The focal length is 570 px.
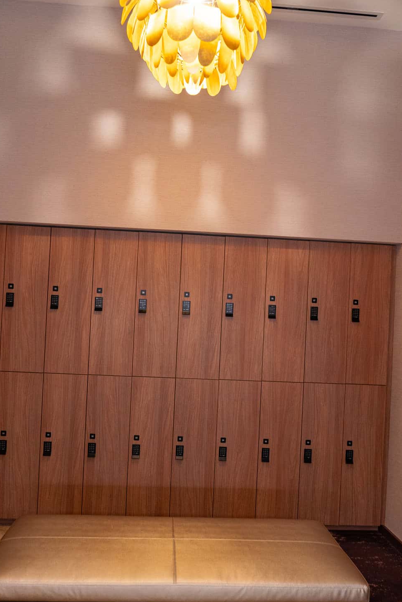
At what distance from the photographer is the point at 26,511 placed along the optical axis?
14.3 feet

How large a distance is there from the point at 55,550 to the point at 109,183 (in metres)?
2.66

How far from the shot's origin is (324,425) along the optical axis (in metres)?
4.52

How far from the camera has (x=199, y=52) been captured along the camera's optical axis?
2.20 metres

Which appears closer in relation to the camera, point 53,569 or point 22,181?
point 53,569

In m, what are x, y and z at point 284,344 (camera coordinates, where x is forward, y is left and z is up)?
(4.52, -0.66, -0.34)

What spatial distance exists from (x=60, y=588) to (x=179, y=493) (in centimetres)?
203

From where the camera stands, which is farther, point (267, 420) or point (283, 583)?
point (267, 420)

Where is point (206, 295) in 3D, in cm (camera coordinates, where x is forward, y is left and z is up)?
(449, -4, 4)

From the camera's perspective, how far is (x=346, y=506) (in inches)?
178

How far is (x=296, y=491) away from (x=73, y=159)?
3094mm

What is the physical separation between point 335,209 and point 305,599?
2.87 meters

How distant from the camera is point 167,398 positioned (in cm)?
444

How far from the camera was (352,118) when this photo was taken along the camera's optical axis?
14.8 ft

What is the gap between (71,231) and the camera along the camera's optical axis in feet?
14.6

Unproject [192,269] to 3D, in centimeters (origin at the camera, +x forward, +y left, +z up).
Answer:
(449, 7, 24)

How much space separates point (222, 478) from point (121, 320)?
1.46 meters

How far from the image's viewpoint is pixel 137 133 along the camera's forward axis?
4.38 meters

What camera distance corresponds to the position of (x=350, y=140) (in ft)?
14.8

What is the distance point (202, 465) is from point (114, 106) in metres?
2.84
